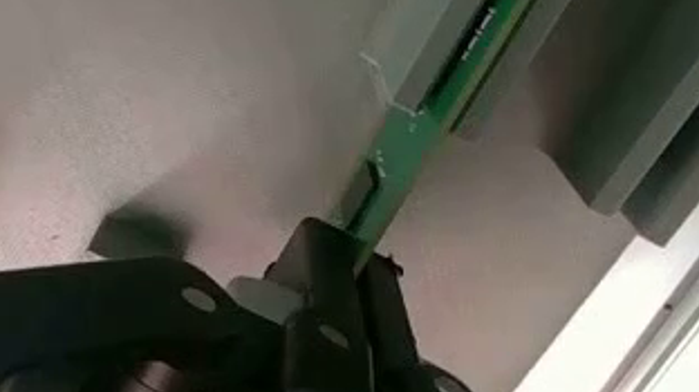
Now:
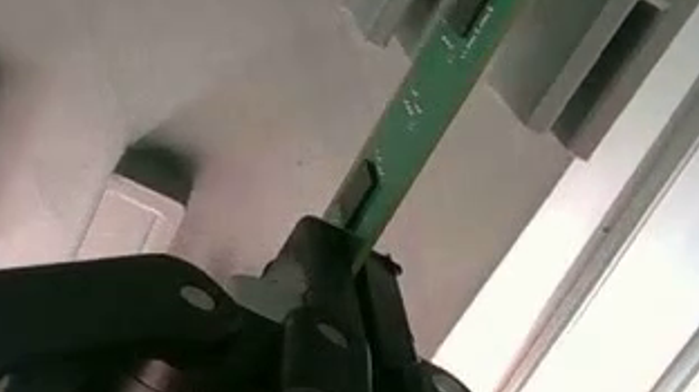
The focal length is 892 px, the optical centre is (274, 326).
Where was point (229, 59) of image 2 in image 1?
[227, 115]
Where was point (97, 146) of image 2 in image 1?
[70, 215]
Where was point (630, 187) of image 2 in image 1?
out of view
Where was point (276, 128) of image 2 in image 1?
[284, 196]
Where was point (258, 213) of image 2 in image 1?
hidden
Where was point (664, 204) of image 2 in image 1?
out of view
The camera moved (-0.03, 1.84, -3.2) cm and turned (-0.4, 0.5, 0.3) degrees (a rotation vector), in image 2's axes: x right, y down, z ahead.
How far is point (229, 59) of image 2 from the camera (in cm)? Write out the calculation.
In image 1: (227, 115)
Lens distortion: small
Corrected for the turn = (227, 115) rotated by (0.4, -0.5, -0.3) degrees = (218, 109)
Parallax in y = 109 - 59 = 50 px
Pixels from centre = 109 - 326 = -217 px
Depth = (focal length × move down - pixels from centre × move ahead) / parallax = (892 × 1.84 - (-217) × (-3.2)) / 50 = (1641.28 - 694.4) / 50 = 946.88 / 50 = 18.9 cm
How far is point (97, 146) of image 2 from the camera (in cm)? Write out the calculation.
In image 1: (70, 215)
Lens distortion: small
Corrected for the turn = (70, 215) rotated by (0.4, -0.5, -0.3) degrees = (61, 210)
Parallax in y = 210 - 146 = 64 px
Pixels from centre = 210 - 326 = -116 px
Depth = (focal length × move down - pixels from centre × move ahead) / parallax = (892 × 1.84 - (-116) × (-3.2)) / 64 = (1641.28 - 371.2) / 64 = 1270.08 / 64 = 19.8 cm
